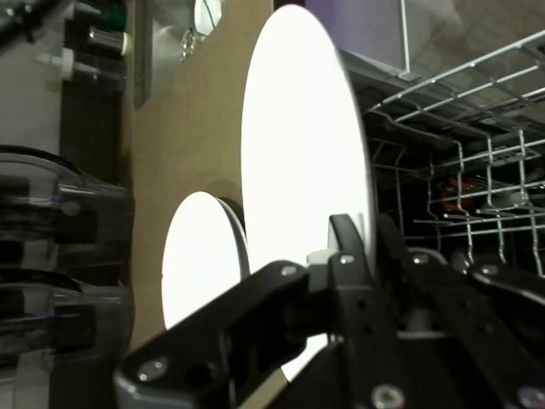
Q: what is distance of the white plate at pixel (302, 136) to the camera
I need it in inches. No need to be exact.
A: 10
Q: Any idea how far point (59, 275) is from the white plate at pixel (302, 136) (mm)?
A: 577
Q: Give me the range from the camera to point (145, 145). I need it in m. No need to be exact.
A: 0.74
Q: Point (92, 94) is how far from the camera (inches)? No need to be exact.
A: 37
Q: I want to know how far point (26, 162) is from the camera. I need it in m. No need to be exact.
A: 0.67
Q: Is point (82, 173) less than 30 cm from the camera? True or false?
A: False.
